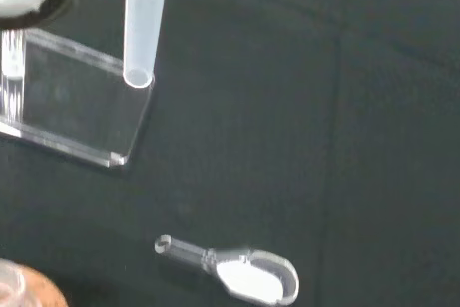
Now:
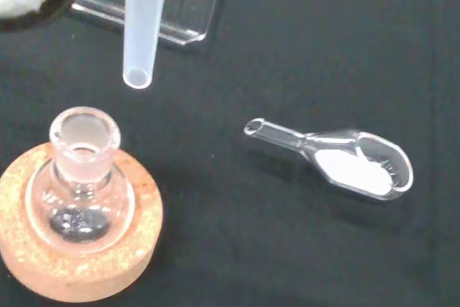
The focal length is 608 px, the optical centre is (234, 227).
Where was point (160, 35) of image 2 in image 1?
[86, 156]
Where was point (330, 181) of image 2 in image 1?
[229, 292]
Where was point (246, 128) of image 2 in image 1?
[157, 244]
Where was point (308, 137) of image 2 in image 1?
[210, 253]
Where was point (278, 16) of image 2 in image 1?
[195, 136]
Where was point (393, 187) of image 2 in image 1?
[282, 297]
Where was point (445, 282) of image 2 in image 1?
out of view
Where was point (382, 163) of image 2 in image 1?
[273, 275]
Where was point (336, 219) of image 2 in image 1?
out of view
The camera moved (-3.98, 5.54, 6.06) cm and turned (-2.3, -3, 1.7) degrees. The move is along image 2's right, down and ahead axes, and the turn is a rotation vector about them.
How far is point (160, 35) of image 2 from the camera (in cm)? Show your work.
Match in image 1: (86, 156)
Lens distortion: small
With the camera's turn undone = (86, 156) rotated by (2.3, 3, -1.7) degrees = (116, 136)
Shift in y = 136 - 35 = 101 px
Pixels from centre = 136 - 227 = -91 px
Depth = (focal length * move down - pixels from centre * move ahead) / shift = (608 * 5.54 - (-91) * 6.06) / 101 = (3368.32 - (-551.46)) / 101 = 3919.78 / 101 = 38.8 cm
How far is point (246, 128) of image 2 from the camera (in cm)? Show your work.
Match in image 1: (157, 244)
Lens distortion: small
With the camera's turn undone = (157, 244) rotated by (2.3, 3, -1.7) degrees = (189, 221)
Shift in y = 221 - 128 = 93 px
Pixels from centre = 221 - 227 = -6 px
Depth = (focal length * move down - pixels from centre * move ahead) / shift = (608 * 5.54 - (-6) * 6.06) / 93 = (3368.32 - (-36.36)) / 93 = 3404.68 / 93 = 36.6 cm
